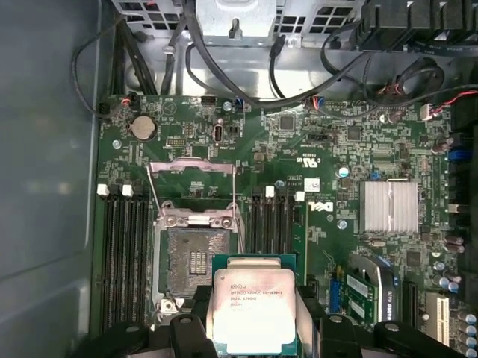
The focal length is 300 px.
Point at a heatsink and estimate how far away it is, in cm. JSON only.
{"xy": [389, 203], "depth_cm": 24.1}
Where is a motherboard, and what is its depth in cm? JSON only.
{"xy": [205, 177], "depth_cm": 25.3}
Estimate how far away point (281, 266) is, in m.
0.166
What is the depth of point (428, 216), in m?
0.250
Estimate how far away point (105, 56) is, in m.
0.263
